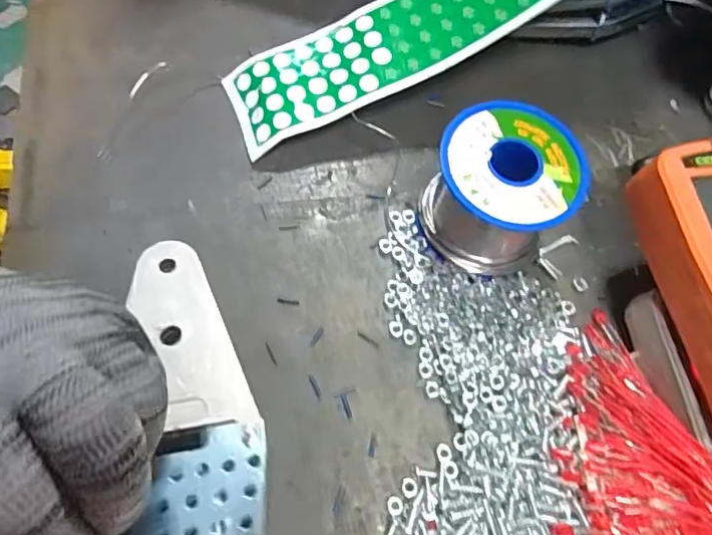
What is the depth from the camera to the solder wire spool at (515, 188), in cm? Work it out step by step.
Edges: (504, 101), (504, 274)
True span across the line of sight: about 8.6 cm
Apparent span = 274 - 101 = 173 px
Focal length: about 580 px
Distance = focal length * true span / apparent span = 580 * 8.6 / 173 = 28.8 cm
